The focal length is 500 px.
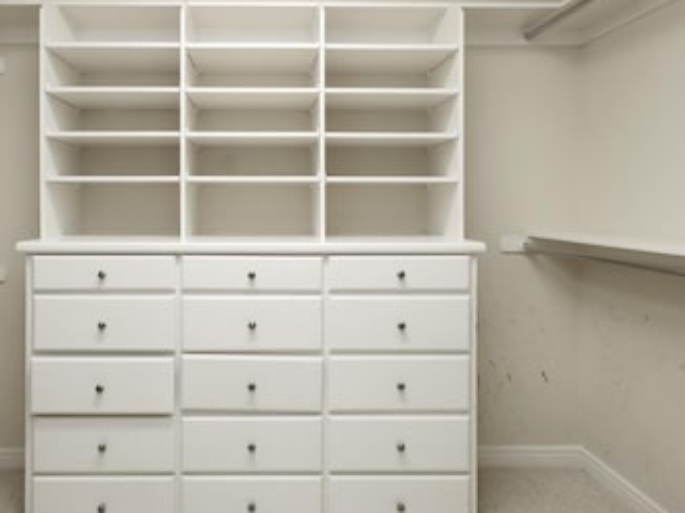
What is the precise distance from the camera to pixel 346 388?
1.96m

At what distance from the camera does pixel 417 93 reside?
6.53 feet

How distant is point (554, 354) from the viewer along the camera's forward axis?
2689mm

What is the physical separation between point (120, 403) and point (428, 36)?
2.04 meters

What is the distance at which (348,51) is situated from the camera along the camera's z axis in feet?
6.74

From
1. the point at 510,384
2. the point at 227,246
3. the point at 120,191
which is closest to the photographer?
the point at 227,246

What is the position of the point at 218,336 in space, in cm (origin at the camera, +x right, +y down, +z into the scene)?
(-48, 29, 186)

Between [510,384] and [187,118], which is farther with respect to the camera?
[510,384]

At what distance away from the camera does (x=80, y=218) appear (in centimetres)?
220

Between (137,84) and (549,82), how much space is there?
2.00 m

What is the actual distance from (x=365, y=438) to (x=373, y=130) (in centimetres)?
136

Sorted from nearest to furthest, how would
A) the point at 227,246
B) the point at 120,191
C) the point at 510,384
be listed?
the point at 227,246
the point at 120,191
the point at 510,384

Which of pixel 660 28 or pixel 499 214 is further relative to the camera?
pixel 499 214

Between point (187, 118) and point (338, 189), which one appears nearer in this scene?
point (187, 118)

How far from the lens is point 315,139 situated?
6.59 ft

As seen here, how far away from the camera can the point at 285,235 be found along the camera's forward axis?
2.37 m

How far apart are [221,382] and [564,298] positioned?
1.72 metres

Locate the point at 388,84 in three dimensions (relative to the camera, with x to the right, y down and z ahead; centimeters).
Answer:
(20, -84, 241)

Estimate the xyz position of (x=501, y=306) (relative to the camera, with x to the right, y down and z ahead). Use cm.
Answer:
(72, 22, 262)

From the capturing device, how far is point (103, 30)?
2020mm

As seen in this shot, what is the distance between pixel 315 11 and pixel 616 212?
1564mm

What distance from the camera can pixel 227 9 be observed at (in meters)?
1.91

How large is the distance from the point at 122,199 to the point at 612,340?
7.57 ft
